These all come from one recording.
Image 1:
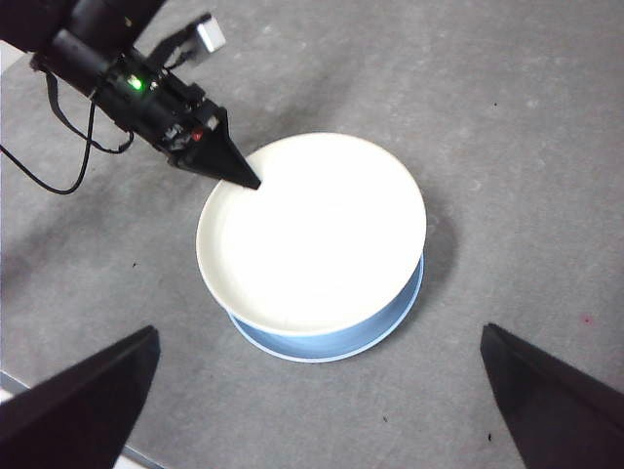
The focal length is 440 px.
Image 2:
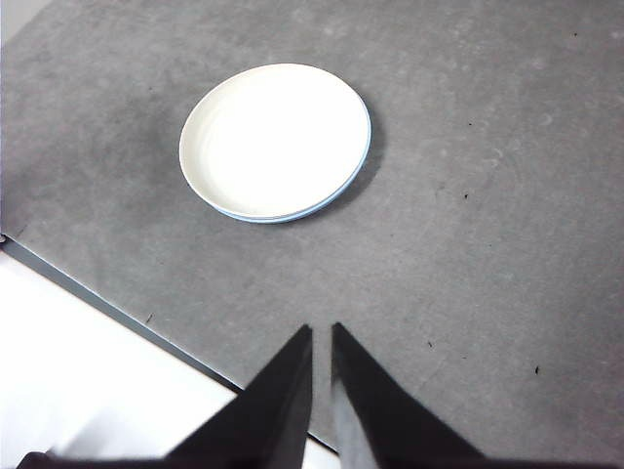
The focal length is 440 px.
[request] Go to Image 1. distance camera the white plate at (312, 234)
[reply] 394 millimetres
